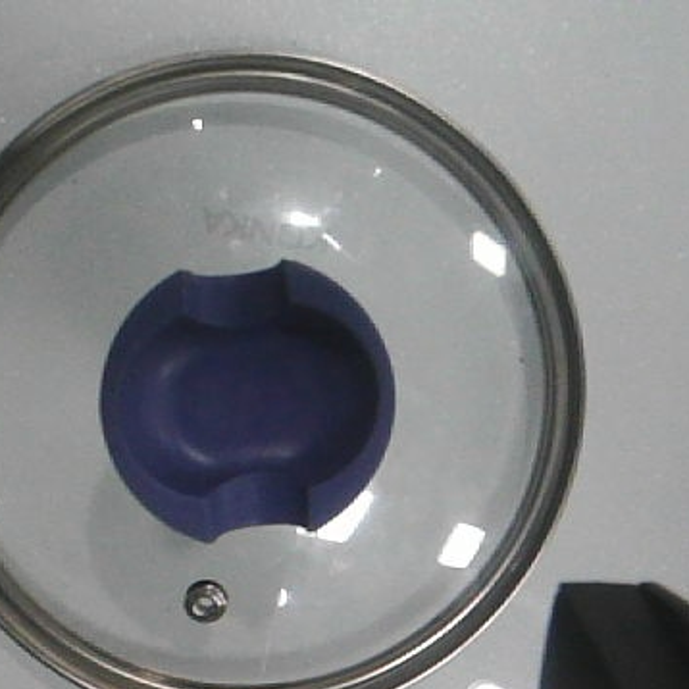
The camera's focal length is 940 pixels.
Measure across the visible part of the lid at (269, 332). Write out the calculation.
True size ~ 17.4 cm
Opposite edges: (92, 687), (391, 90)
Size in the image = sqrt((391 - 92)**2 + (687 - 90)**2) = 668 px
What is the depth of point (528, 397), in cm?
24.8
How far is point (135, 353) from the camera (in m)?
0.20
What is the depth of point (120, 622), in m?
0.25
